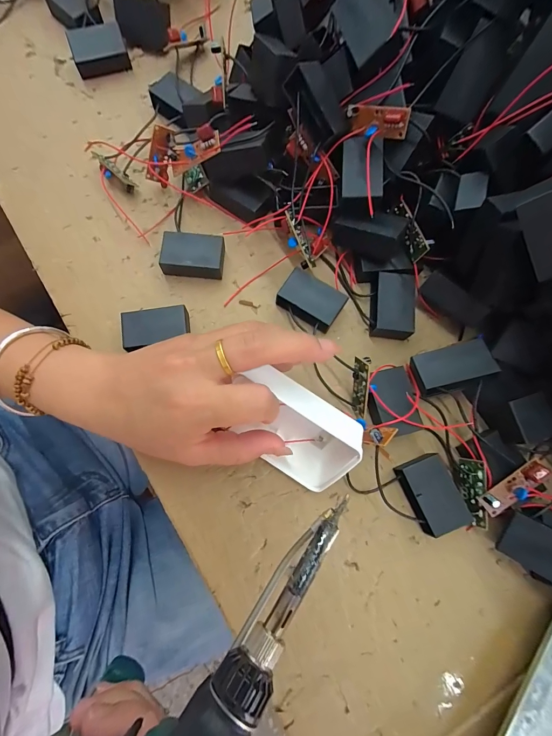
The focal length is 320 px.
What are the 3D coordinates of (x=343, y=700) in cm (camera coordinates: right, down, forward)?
(4.1, 21.0, 18.9)

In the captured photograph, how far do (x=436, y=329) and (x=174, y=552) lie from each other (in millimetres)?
362

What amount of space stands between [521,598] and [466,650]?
0.051 meters

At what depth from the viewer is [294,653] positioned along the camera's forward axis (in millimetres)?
196

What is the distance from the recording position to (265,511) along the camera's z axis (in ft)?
0.713

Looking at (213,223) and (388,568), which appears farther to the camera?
(213,223)

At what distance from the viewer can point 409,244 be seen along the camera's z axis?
0.836ft

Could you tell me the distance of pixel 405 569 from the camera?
214 millimetres

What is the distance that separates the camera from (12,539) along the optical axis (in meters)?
0.238

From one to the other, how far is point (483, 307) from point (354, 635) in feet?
0.774

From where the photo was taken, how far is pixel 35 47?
0.319 meters

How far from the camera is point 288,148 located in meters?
0.251

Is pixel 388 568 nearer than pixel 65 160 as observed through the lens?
Yes

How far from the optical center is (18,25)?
0.323m

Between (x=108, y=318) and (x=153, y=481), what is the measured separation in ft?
0.440

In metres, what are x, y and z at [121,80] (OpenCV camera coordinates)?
(-0.149, -0.271, 0.314)

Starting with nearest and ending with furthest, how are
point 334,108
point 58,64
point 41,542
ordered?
1. point 334,108
2. point 41,542
3. point 58,64

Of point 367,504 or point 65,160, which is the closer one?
point 367,504

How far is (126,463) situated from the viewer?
39.2 cm

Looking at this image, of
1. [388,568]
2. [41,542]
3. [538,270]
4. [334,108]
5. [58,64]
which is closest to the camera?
[538,270]

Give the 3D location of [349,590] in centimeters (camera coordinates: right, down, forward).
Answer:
(4.8, 15.0, 20.7)

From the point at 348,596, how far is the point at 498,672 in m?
0.104

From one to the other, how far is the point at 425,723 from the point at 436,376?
0.218 meters
